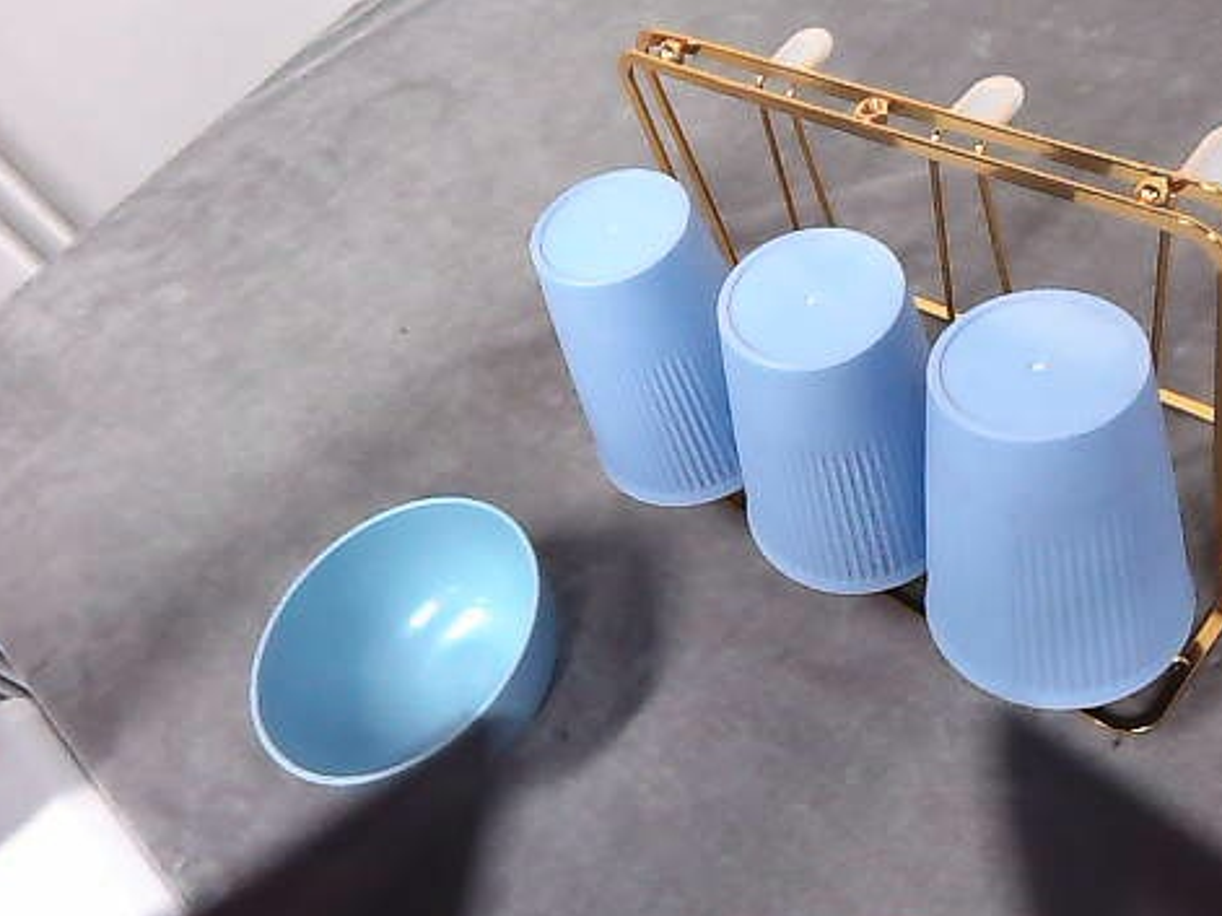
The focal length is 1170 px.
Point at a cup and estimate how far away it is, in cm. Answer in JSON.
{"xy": [821, 330], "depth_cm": 33.7}
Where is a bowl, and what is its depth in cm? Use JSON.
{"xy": [413, 634], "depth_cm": 49.8}
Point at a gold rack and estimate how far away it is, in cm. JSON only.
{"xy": [1174, 219], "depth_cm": 28.6}
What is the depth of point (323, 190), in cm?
76.8
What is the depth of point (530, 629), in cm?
43.4
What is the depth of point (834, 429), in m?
0.347
